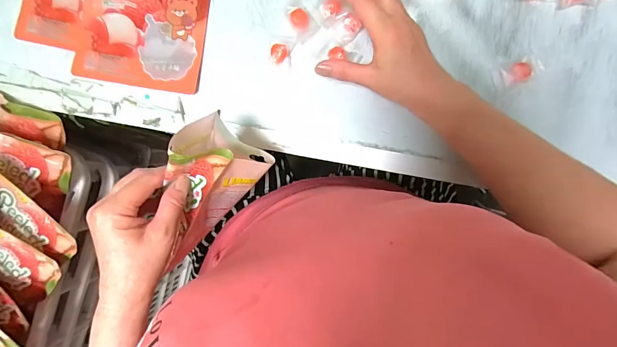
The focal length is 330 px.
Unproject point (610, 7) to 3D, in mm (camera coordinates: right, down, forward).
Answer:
(331, -182, 375)

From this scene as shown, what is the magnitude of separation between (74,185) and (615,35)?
2.283ft

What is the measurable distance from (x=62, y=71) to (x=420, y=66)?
431 millimetres

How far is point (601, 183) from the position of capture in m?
0.273

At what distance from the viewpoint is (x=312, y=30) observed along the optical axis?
399 mm

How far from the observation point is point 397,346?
16.1cm

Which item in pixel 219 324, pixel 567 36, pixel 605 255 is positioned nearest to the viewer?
pixel 219 324

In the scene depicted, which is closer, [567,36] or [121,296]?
[121,296]

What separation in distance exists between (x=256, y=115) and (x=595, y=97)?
1.270 ft

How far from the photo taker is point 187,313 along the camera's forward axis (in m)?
0.215

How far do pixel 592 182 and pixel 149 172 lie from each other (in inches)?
14.90

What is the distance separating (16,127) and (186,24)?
10.56 inches

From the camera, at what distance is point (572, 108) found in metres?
0.387

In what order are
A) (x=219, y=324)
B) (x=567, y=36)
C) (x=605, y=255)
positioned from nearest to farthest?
(x=219, y=324) → (x=605, y=255) → (x=567, y=36)

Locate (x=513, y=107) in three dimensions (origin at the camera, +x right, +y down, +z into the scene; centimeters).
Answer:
(23.6, -7.6, 39.1)

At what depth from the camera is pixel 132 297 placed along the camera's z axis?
0.285m

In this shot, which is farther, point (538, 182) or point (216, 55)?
point (216, 55)

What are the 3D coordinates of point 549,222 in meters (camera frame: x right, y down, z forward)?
(0.203, 0.041, 0.284)

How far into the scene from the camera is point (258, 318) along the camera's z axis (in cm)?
19.8

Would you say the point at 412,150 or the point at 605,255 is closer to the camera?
the point at 605,255

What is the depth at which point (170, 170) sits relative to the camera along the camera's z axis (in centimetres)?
29.7

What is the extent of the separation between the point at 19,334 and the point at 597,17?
0.836 meters

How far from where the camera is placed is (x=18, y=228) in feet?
1.409
